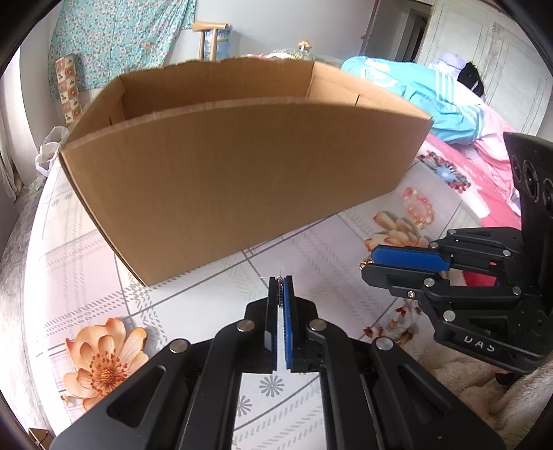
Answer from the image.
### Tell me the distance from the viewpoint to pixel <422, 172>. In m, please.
Somewhere near 0.266 m.

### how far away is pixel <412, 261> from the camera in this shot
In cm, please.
12.6 cm from the camera.

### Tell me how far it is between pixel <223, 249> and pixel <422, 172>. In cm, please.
The distance is about 31.0 cm.

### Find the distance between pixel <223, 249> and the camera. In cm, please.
14.3 cm or so.

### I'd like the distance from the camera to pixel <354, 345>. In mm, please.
The camera is 69 mm from pixel <354, 345>.

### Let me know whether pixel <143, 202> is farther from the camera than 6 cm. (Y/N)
Y

